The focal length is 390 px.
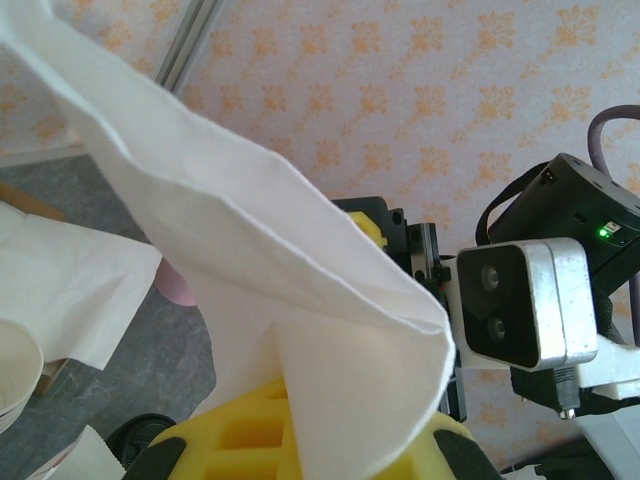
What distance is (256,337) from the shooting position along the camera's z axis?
0.09m

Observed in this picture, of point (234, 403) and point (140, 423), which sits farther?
point (140, 423)

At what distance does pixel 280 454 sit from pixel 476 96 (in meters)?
0.62

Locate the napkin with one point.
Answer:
[301,251]

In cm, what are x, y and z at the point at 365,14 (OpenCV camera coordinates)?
(7.8, -35.1, 60.5)

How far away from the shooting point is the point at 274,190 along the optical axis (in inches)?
2.87

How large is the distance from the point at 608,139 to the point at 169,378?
704 mm

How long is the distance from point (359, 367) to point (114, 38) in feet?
2.46

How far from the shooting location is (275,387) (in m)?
0.08

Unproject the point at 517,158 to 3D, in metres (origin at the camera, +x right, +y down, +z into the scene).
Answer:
(0.302, -0.123, 0.583)

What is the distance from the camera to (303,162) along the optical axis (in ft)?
2.42

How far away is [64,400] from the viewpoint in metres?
0.48

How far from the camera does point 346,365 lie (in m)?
0.07

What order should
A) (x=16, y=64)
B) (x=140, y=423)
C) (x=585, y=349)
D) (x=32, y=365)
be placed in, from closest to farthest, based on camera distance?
(x=585, y=349) → (x=32, y=365) → (x=140, y=423) → (x=16, y=64)

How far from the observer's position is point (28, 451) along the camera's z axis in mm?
431

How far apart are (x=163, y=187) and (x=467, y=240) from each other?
650mm

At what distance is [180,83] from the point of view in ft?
2.56

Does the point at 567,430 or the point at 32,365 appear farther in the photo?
the point at 567,430
